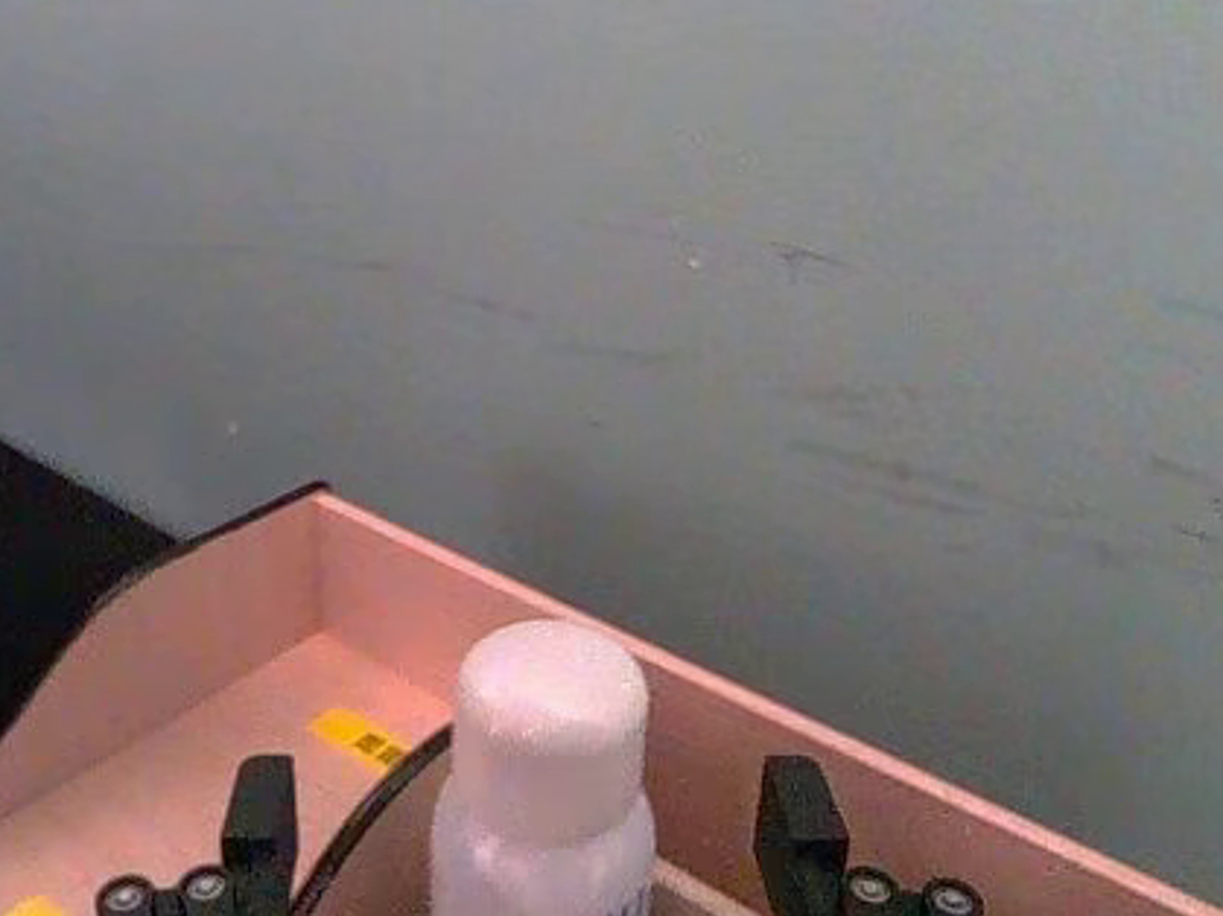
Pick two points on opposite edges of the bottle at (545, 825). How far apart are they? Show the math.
Actual span ≈ 4.2 cm
Opposite edges: (433, 825), (655, 825)
Apparent span = 655 − 433 = 222 px
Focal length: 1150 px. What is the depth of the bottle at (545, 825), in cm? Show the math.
Depth = focal length × actual span / apparent span = 1150 × 4.2 / 222 = 21.8 cm
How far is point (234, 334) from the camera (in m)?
0.53
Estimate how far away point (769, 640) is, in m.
0.40
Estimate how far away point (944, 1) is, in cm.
29.0
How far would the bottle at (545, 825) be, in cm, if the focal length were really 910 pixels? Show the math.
Depth = focal length × actual span / apparent span = 910 × 4.2 / 222 = 17.2 cm
